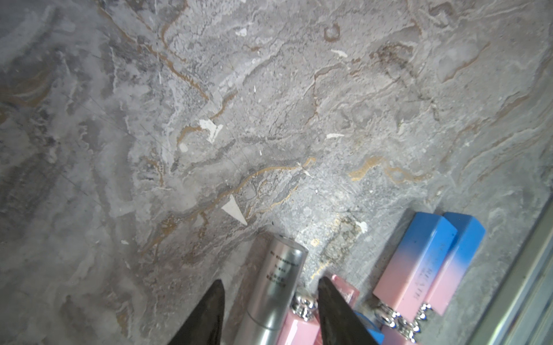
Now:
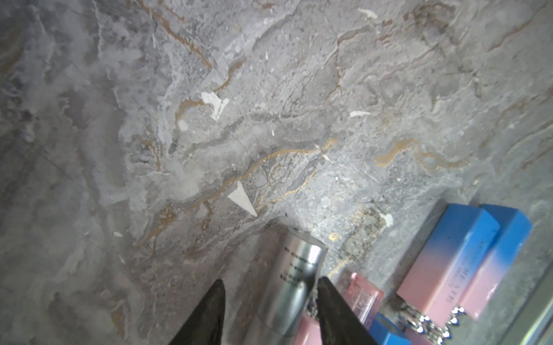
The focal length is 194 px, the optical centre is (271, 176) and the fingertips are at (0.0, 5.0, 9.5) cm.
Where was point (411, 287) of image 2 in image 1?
[385, 287]
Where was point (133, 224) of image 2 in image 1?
[138, 233]
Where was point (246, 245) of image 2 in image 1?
[238, 250]
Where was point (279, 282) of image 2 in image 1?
[266, 282]
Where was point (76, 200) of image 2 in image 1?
[89, 213]
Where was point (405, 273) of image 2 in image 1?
[380, 274]
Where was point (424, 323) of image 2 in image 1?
[396, 319]
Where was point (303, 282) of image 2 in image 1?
[286, 281]
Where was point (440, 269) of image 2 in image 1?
[408, 270]
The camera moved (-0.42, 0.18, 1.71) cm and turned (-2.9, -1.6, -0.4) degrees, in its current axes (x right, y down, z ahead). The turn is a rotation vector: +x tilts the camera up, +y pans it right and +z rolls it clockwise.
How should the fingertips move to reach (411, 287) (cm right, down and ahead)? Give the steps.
Match in image 1: (385, 287)
Lens distortion: small
Corrected for the turn = (385, 287) rotated by (2.9, 1.6, 0.4) degrees = (388, 277)
Parallax in x = 388 - 411 = -23 px
Pixels from centre = 388 - 271 = 117 px
Depth = (focal length × move right - pixels from centre × move ahead) / parallax = (194 × (-0.42) - 117 × 1.71) / (-23) = (-81.48 - 200.07) / (-23) = -281.55 / (-23) = 12.2 cm
Right of the camera ≈ 8.8 cm
Down from the camera ≈ 6.6 cm
From the fingertips = (right, down, depth) - fingertips = (8.8, 6.6, 12.2) - (0.0, 5.0, 9.5) = (8.8, 1.6, 2.7) cm
Is that point where the fingertips would close? no
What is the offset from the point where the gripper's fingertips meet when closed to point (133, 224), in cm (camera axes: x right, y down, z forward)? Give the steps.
Match in image 1: (138, 233)
Lens distortion: small
Corrected for the turn = (138, 233) rotated by (2.9, 1.6, 0.4) degrees = (147, 221)
Parallax in x = 147 - 133 = 14 px
Pixels from centre = 147 - 271 = -124 px
Depth = (focal length × move right - pixels from centre × move ahead) / parallax = (194 × (-0.42) - (-124) × 1.71) / 14 = (-81.48 - (-212.04)) / 14 = 130.56 / 14 = 9.3 cm
Right of the camera = (x - centre x) × depth / focal length = (133 - 271) × 9.3 / 194 = -6.6 cm
Down from the camera = (y - centre y) × depth / focal length = (224 - 176) × 9.3 / 194 = 2.3 cm
From the fingertips = (right, down, depth) - fingertips = (-6.6, 2.3, 9.3) - (0.0, 5.0, 9.5) = (-6.6, -2.7, -0.2) cm
Is that point where the fingertips would close? no
